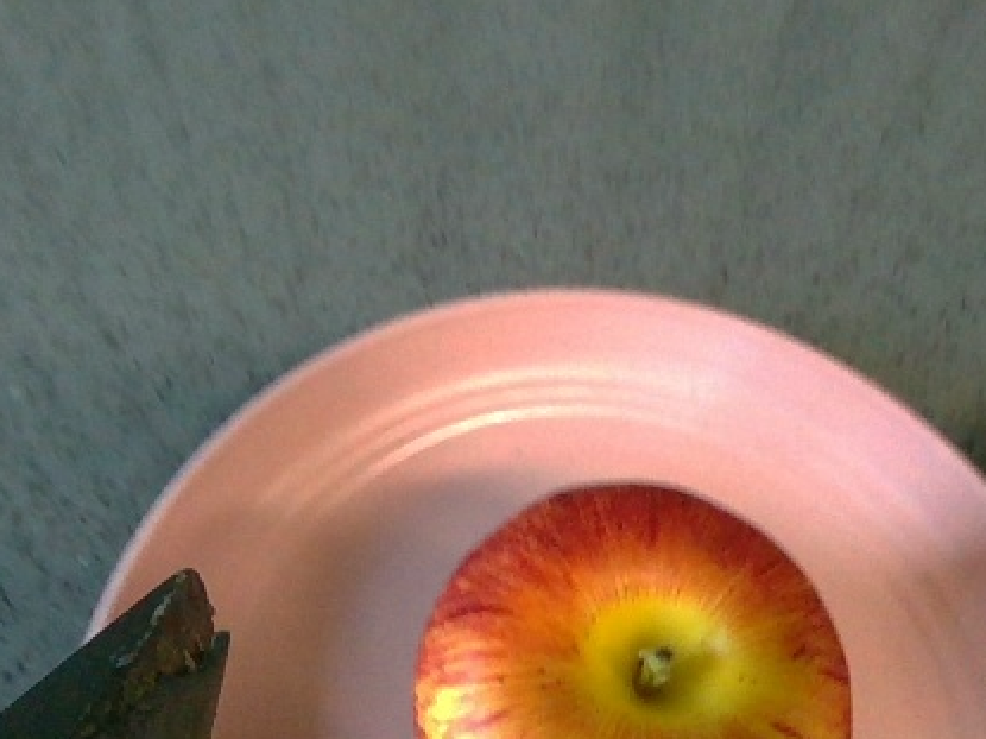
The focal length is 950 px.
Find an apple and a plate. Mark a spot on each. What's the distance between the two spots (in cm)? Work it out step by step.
Apple: pixel (633, 709), depth ~ 13.4 cm
Plate: pixel (464, 419), depth ~ 22.6 cm
Gap in the image plane ~ 4.7 cm
Depth gap = 22.6 - 13.4 = 9.2 cm
Distance = sqrt(gap in the image plane**2 + depth gap**2) = sqrt(4.7**2 + 9.2**2) = 10.3 cm
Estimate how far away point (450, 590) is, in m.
0.150
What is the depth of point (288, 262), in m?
0.269
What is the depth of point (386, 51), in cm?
33.1
